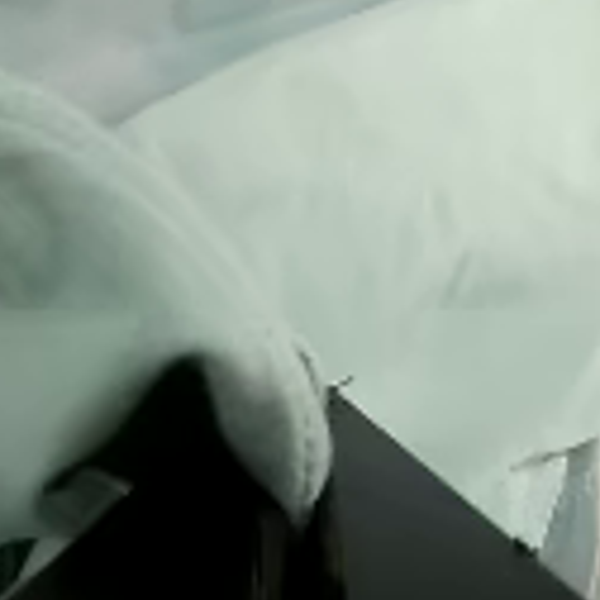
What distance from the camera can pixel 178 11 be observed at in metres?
0.262

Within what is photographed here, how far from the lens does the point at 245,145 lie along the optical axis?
0.930 ft

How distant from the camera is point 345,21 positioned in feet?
1.041

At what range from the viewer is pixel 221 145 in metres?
0.276

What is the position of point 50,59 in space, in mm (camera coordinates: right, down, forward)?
(-50, -49, 229)

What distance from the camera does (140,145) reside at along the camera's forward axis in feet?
0.838

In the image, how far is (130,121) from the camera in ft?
0.828

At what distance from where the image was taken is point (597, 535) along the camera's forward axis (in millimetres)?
627

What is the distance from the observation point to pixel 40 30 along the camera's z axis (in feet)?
0.743

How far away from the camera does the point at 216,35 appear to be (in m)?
0.276

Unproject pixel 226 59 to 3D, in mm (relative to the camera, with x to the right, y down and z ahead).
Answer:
(-18, -59, 280)

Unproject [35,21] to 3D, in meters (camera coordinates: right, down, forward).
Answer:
(-0.052, -0.055, 0.225)
